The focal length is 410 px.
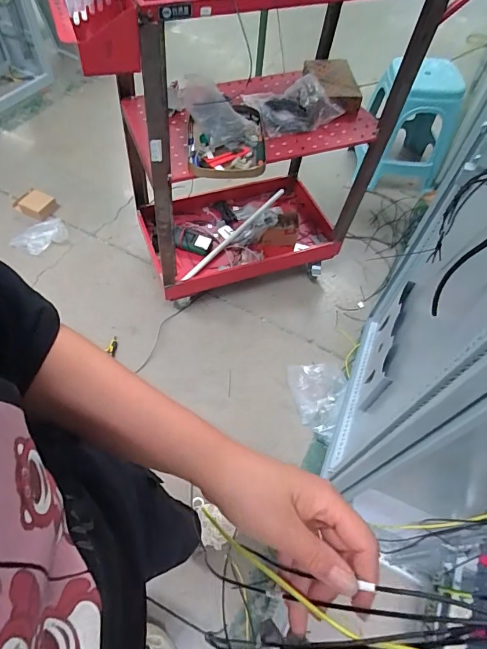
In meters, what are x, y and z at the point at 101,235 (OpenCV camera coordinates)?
(-0.574, -0.361, 1.620)

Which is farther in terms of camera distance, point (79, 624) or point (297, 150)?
point (297, 150)

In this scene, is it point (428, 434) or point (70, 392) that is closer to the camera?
point (70, 392)

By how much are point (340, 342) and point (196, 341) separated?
51.3 cm

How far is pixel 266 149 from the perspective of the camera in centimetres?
106.0

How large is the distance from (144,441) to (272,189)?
1.463 m

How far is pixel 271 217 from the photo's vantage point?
4.754 feet

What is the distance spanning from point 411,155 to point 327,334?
1088mm

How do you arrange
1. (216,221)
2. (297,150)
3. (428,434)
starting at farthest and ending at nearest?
(216,221)
(297,150)
(428,434)

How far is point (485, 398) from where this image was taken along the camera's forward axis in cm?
44.2

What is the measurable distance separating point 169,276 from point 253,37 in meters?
1.069

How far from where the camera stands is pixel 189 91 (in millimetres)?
1089

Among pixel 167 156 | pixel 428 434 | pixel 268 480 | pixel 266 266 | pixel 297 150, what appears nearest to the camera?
pixel 268 480

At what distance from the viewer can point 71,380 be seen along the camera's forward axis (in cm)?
31.2

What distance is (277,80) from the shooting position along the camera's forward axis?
1.286 meters

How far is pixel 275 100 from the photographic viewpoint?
114.4cm

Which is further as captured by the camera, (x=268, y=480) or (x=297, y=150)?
(x=297, y=150)

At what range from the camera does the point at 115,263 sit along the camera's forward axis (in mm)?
1568

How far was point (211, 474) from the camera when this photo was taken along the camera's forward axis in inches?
12.08

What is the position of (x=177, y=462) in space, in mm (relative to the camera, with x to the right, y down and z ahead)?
(-51, 104, 317)

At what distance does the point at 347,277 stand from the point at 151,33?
3.750ft

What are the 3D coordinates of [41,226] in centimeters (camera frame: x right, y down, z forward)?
(-81.6, -39.5, 160.3)

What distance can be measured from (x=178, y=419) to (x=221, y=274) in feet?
3.538
